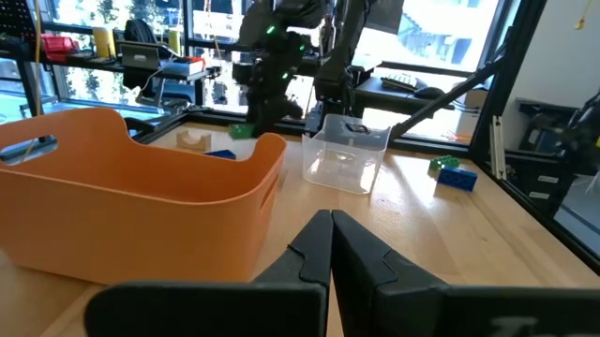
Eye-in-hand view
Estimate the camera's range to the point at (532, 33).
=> 62.4 cm
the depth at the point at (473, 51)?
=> 320.9 cm
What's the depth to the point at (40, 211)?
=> 24.5 cm
